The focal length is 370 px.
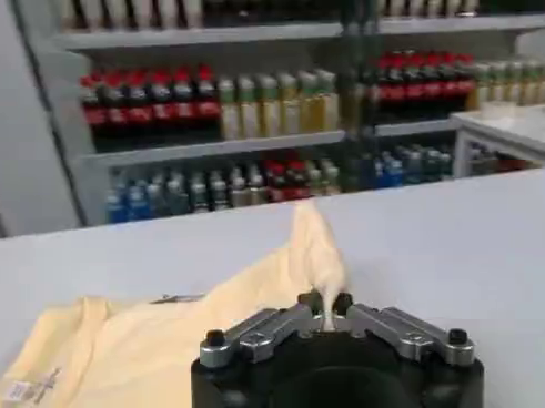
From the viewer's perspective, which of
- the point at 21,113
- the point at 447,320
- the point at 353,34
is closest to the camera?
the point at 447,320

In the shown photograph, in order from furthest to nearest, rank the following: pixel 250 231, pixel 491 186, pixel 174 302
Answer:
pixel 491 186
pixel 250 231
pixel 174 302

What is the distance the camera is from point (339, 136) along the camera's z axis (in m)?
1.342

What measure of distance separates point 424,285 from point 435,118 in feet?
3.929

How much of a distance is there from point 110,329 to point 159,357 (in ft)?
0.215

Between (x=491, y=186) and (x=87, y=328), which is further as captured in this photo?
(x=491, y=186)

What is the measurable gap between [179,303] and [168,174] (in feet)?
3.723

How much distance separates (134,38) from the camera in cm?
116.2

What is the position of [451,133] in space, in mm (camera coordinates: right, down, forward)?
(799, -315, 1574)

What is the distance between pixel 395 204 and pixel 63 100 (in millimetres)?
1070

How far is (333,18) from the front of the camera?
1.264 meters

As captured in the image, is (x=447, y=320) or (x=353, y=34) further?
(x=353, y=34)

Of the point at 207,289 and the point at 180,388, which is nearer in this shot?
the point at 180,388

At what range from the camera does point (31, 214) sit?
1.442 m

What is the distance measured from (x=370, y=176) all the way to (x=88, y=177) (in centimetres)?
98.2

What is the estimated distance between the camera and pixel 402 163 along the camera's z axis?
1.459m

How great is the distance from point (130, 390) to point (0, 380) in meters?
0.110

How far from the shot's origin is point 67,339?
0.334m

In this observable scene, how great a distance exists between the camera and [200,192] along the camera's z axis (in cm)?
134.6

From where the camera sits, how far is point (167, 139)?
1.283 m

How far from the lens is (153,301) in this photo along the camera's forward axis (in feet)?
1.247

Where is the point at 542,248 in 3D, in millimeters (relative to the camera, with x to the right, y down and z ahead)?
(322, 53, 408)

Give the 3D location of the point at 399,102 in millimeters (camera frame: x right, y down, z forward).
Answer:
(484, -388, 1365)
